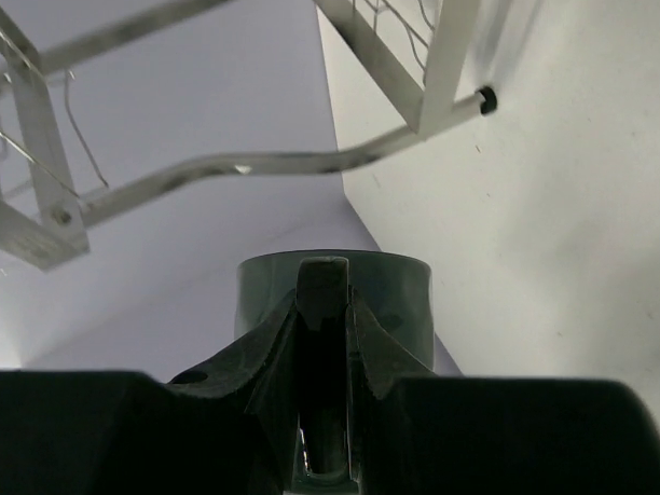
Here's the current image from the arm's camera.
Find the distance between pixel <490, 28> and the camera. Use centimeters. Reply in plain English. Answer: In camera coordinates, pixel <490, 28> has a depth of 31.8 cm.
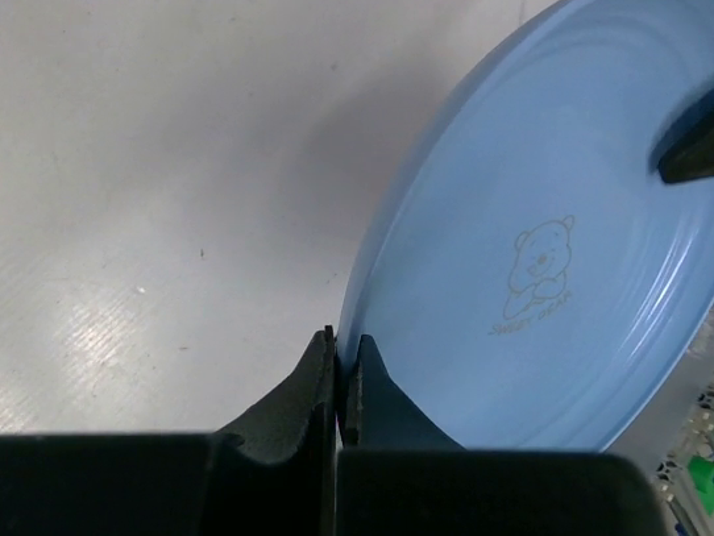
Find the distance between pixel <509, 138> and the camera. Use centimeters. Reply in plain English. Answer: In camera coordinates, pixel <509, 138> has a depth of 14.8 cm.
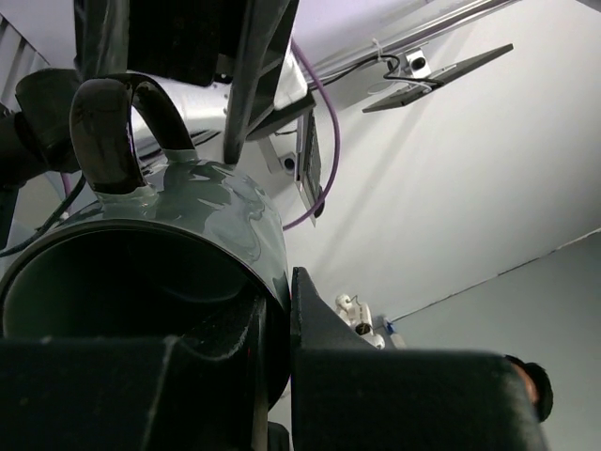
Find the distance between pixel <498, 211> and the camera. Use centimeters. Reply in plain English. Answer: In camera coordinates, pixel <498, 211> has a depth of 163.6 cm.
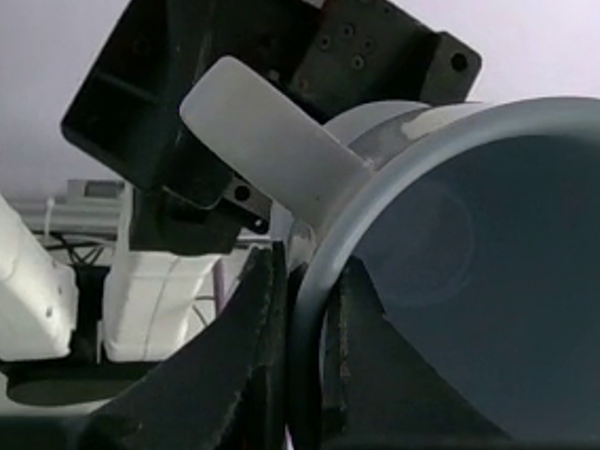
Find the distance between pixel <191, 165> and the camera. Use centimeters. Reply in plain English. Answer: In camera coordinates, pixel <191, 165> has a depth of 28.8 cm.
